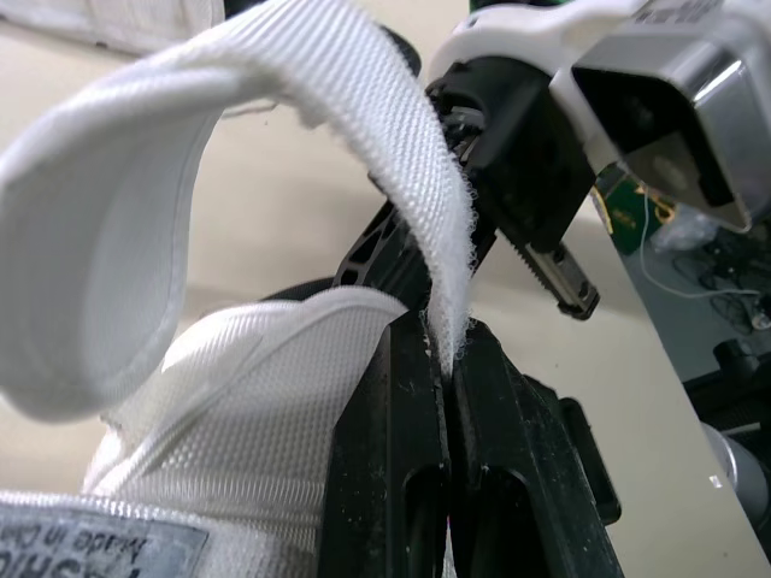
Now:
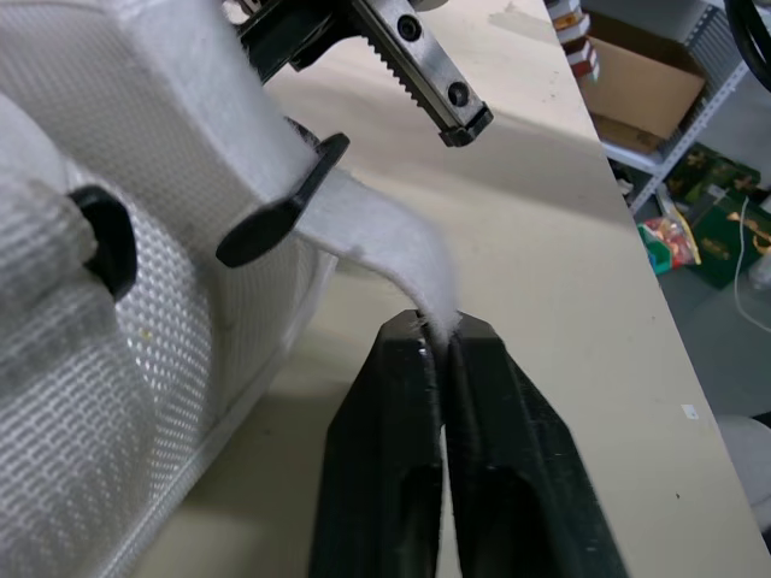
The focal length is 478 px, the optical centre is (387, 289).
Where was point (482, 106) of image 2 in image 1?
[595, 293]
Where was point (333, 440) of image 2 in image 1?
on the gripper
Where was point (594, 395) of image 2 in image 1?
[662, 486]
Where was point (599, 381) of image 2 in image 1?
[661, 471]
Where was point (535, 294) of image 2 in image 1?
[604, 401]
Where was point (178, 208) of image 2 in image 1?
hidden
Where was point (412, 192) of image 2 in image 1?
[499, 316]
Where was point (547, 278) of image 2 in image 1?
[606, 383]
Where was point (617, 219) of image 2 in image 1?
[632, 307]
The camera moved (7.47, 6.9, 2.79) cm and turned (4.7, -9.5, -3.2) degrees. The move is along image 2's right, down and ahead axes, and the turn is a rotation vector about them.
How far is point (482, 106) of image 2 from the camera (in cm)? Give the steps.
Same point in image 1: (595, 293)
Lens distortion: small
Corrected for the turn = (595, 293) rotated by (-4.7, 9.5, 3.2) degrees = (697, 350)
Shift in y = 350 - 106 = 244 px
Pixels from centre = 350 - 289 = 61 px
Depth = (focal length × move down - pixels from centre × move ahead) / shift = (478 × 6.9 - 61 × 2.79) / 244 = (3298.2 - 170.19) / 244 = 3128.01 / 244 = 12.8 cm
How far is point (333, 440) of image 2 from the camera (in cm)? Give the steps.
Same point in image 1: it moves with the camera, so can't triangulate
Estimated depth ≈ 6.8 cm
